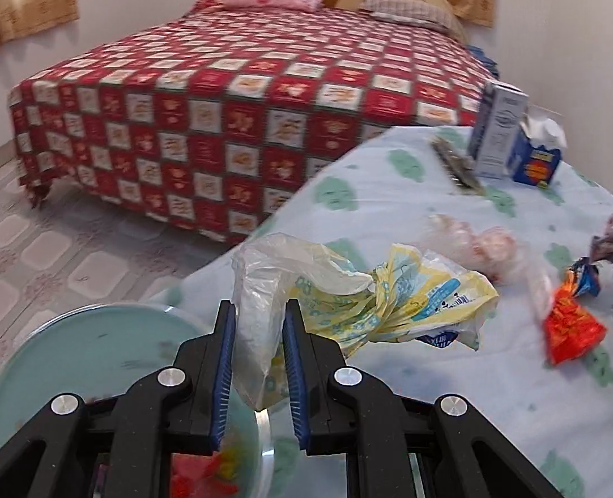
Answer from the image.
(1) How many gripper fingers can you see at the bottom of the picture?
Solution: There are two gripper fingers.
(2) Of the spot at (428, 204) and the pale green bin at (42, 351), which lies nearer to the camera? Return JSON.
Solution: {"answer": "pale green bin"}
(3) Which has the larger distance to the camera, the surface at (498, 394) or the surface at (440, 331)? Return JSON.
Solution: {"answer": "surface at (498, 394)"}
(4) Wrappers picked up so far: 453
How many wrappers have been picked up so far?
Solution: So far, 453 wrappers have been picked up.
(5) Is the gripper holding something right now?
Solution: Yes, it has a crumpled plastic wrapper between its fingers.
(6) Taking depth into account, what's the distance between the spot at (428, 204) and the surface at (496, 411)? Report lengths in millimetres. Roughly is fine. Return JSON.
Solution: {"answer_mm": 236}
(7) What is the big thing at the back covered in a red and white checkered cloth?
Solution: It looks like a bed with a checkered bedspread.
